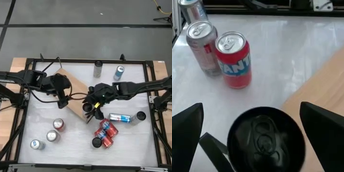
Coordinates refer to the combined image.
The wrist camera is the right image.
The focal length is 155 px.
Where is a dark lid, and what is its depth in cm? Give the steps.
Location: (265, 139)
Endpoints: (227, 139), (303, 139)
Size in the image = 303 - 227 = 76 px
Physical size ≈ 5.4 cm
Distance from the camera = focal length × physical size / size in the image = 155 × 5.4 / 76 = 11.0 cm
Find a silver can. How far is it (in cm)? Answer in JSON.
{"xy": [202, 48], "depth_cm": 30.1}
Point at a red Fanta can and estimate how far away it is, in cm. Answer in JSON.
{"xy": [235, 59], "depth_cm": 26.7}
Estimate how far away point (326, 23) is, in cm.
43.2
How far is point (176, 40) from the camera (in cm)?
47.7
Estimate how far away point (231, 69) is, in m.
0.288
